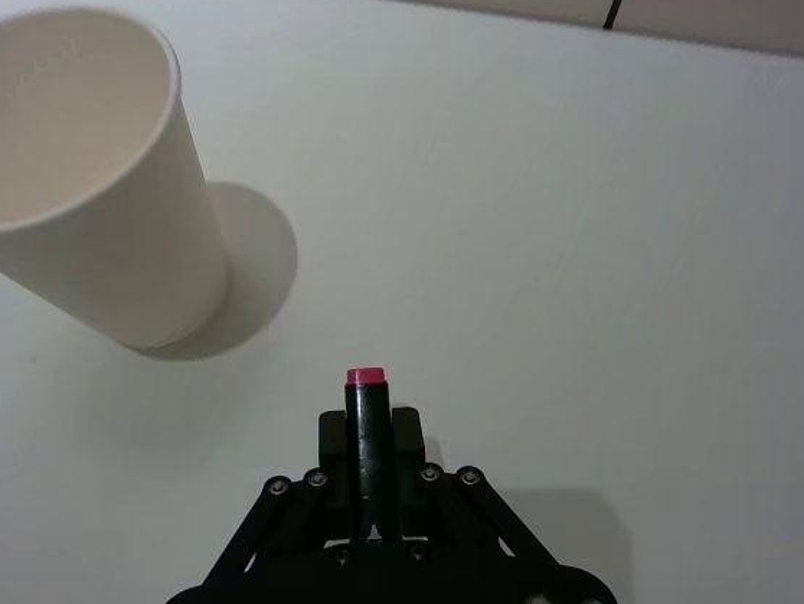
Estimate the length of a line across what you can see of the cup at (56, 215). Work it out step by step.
Real size ≈ 10.4 cm
Edges: (7, 20), (83, 322)
Size in the image = √((83 - 7)² + (322 - 20)²) = 311 px
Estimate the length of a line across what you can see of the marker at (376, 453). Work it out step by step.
Real size ≈ 1.3 cm
Edges: (348, 456), (394, 452)
Size in the image = √((394 - 348)² + (456 - 452)²) = 46 px
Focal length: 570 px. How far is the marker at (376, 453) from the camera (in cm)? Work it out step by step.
Depth = focal length × real size / size in the image = 570 × 1.3 / 46 = 16.1 cm
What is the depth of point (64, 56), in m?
0.197
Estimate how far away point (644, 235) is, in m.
0.266
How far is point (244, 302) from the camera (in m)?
0.257
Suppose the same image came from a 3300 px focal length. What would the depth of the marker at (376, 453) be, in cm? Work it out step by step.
Depth = focal length × real size / size in the image = 3300 × 1.3 / 46 = 93.3 cm
